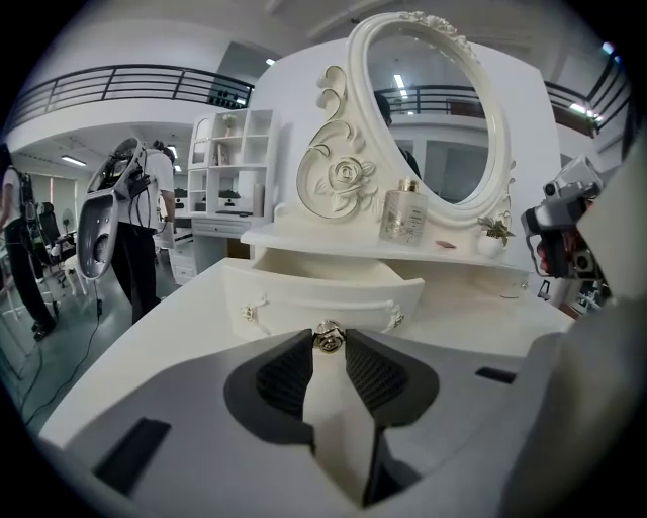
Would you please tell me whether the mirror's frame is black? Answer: No, it's white or cream.
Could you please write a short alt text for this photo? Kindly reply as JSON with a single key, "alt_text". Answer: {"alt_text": "Wrist-camera view of a gripper at a white vanity table with an ornate oval mirror, a bottle and a small potted plant, with people in the background."}
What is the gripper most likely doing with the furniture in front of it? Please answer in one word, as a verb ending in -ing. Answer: Closing/opening
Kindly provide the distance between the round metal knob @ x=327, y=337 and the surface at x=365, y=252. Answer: 9.2 centimetres
